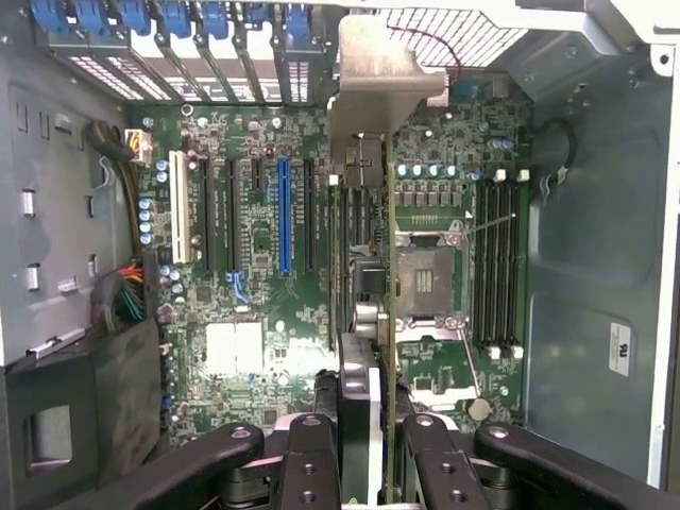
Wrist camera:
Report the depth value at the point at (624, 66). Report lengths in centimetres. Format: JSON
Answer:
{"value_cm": 22.2}
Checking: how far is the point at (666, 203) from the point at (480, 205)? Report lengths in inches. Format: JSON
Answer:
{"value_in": 5.8}
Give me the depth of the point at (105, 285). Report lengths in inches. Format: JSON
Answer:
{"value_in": 10.8}
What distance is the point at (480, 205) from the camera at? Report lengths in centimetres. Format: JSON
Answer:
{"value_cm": 34.8}
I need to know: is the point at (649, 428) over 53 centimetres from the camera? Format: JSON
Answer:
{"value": false}
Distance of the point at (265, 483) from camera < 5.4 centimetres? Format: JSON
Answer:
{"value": false}
